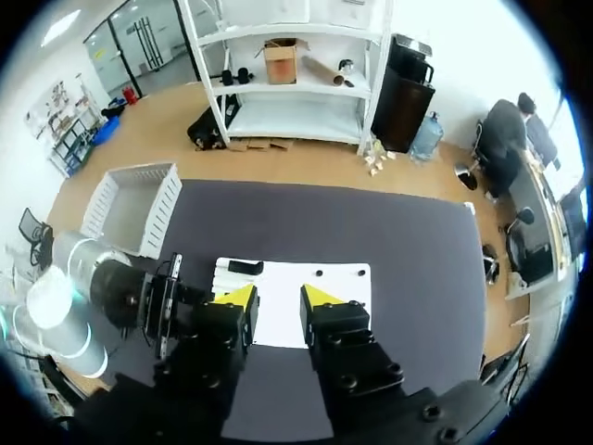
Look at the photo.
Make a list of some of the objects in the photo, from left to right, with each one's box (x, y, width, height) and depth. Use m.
- white plastic basket: [81, 163, 101, 96], 0.454 m
- white board: [212, 258, 160, 91], 0.306 m
- white metal shelf: [213, 59, 158, 40], 1.027 m
- white metal shelf: [228, 99, 133, 46], 1.503 m
- cardboard box: [228, 139, 20, 13], 1.564 m
- cardboard box: [247, 138, 23, 13], 1.540 m
- cardboard box: [263, 38, 45, 46], 0.821 m
- cardboard box: [270, 138, 25, 12], 1.521 m
- brown cardboard tube: [302, 56, 43, 30], 1.074 m
- blue water bottle: [410, 112, 34, 49], 1.323 m

